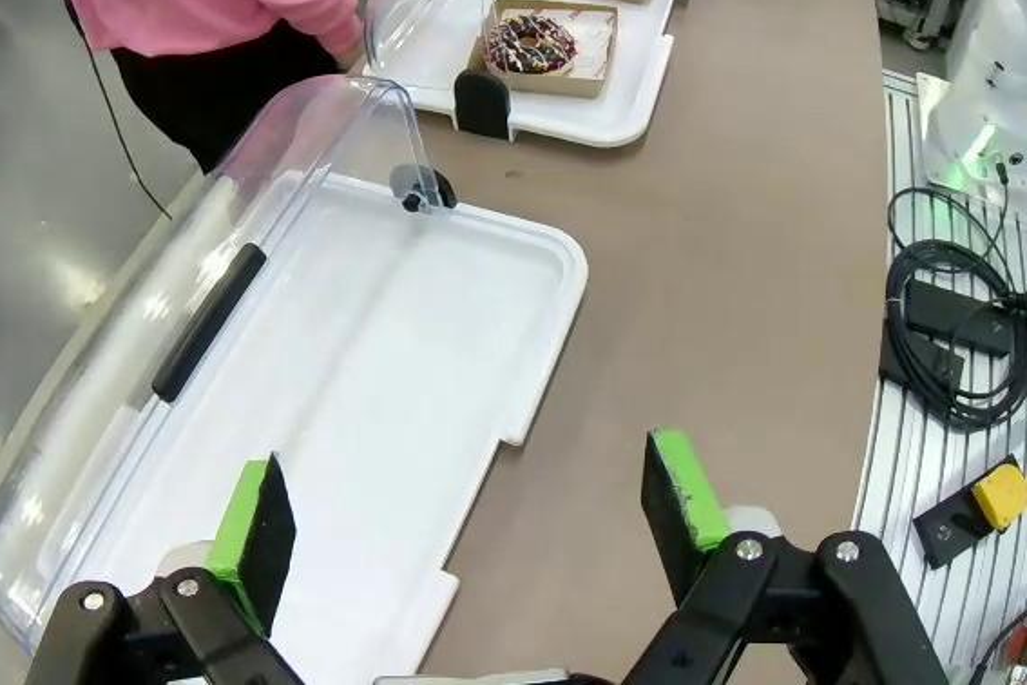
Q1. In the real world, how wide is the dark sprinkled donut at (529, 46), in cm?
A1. 9.3 cm.

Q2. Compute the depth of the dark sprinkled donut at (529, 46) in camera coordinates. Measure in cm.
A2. 64.8 cm.

